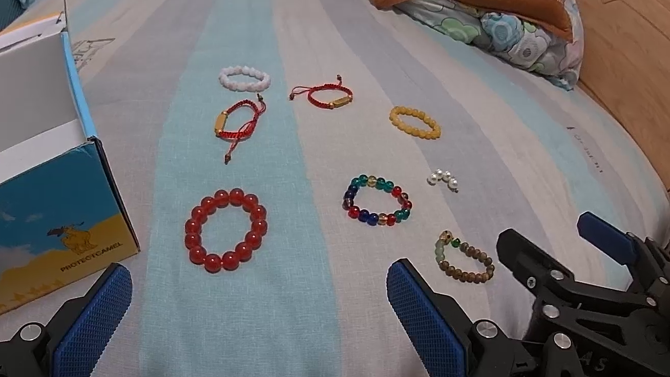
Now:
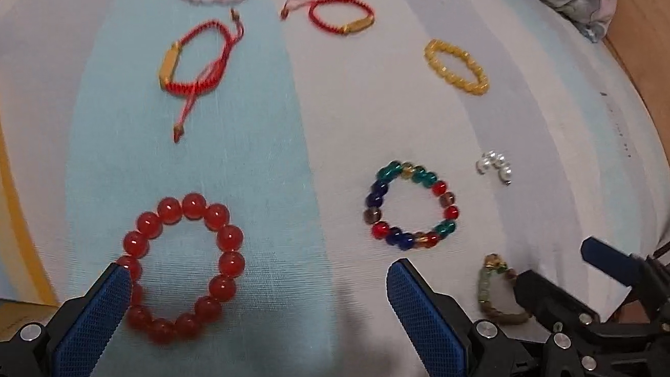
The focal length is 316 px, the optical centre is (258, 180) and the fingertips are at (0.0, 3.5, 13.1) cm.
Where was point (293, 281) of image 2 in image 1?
[299, 235]
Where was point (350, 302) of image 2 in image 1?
[337, 250]
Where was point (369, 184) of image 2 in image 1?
[346, 186]
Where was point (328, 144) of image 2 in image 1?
[319, 165]
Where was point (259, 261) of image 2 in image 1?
[277, 225]
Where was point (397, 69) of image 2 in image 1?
[367, 127]
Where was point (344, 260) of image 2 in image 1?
[332, 226]
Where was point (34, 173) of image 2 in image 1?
[131, 173]
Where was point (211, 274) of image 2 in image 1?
[246, 231]
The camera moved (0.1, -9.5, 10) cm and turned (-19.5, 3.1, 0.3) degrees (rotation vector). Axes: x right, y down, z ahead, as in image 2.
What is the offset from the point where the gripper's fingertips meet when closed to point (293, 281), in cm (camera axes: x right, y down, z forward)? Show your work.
Match in image 1: (299, 235)
Lens distortion: small
Corrected for the turn = (299, 235) rotated by (19.5, -3.1, -0.3) degrees = (282, 126)
Parallax in y = 126 - 281 = -155 px
Pixels from centre = 126 - 180 = -54 px
Depth = (focal length * move down - pixels from centre * move ahead) / parallax = (316 * (-9.5) - (-54) * 10) / (-155) = (-3002 - (-540)) / (-155) = -2462 / (-155) = 15.9 cm
Right of the camera: about 1.8 cm
Down from the camera: about 5.3 cm
From the fingertips = (right, down, depth) - fingertips = (1.8, 5.3, 15.9) - (0.0, 3.5, 13.1) = (1.8, 1.8, 2.8) cm
If I closed now, would that point be between the fingertips? no
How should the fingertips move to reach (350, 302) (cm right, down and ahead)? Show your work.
Match in image 1: (337, 250)
Lens distortion: small
Corrected for the turn = (337, 250) rotated by (19.5, -3.1, -0.3) degrees = (318, 141)
Parallax in y = 141 - 302 = -161 px
Pixels from centre = 141 - 180 = -39 px
Depth = (focal length * move down - pixels from centre * move ahead) / parallax = (316 * (-9.5) - (-39) * 10) / (-161) = (-3002 - (-390)) / (-161) = -2612 / (-161) = 16.2 cm
Right of the camera: about 5.1 cm
Down from the camera: about 6.8 cm
From the fingertips = (right, down, depth) - fingertips = (5.1, 6.8, 16.2) - (0.0, 3.5, 13.1) = (5.1, 3.3, 3.1) cm
If I closed now, would that point be between the fingertips? no
